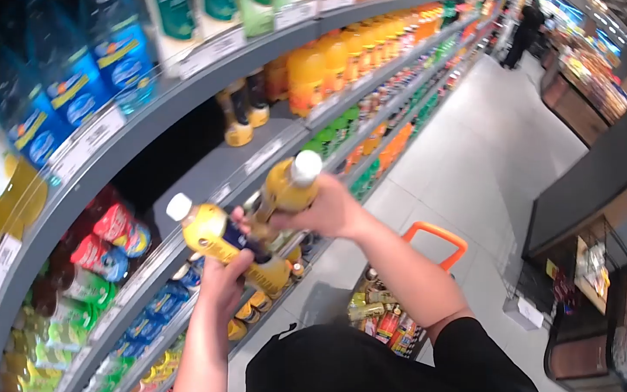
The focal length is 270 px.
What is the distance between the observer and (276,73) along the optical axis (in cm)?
60.5

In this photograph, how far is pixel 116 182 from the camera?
36.3cm

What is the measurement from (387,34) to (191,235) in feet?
2.457

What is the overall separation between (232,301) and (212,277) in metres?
0.054

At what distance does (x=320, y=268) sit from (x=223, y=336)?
4.204 ft

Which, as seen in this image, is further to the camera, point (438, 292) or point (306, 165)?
point (438, 292)

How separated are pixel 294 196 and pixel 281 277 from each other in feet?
0.527

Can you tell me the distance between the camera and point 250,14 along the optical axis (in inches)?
11.80

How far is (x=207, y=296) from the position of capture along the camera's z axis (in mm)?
348

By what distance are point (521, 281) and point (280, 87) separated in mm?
2216

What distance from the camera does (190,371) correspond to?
1.065ft

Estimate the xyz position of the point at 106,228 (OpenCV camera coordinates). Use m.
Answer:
(-0.301, 0.040, 0.295)

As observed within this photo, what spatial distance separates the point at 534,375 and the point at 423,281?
2.367 m

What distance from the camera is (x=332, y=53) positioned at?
0.544 m

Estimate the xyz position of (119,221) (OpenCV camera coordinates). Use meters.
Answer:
(-0.291, 0.033, 0.316)

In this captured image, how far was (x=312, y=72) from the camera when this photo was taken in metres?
0.529

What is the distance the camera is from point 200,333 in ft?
1.112

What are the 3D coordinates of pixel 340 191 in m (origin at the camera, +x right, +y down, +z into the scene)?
(0.037, -0.006, 0.369)

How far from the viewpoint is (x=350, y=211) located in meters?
0.355
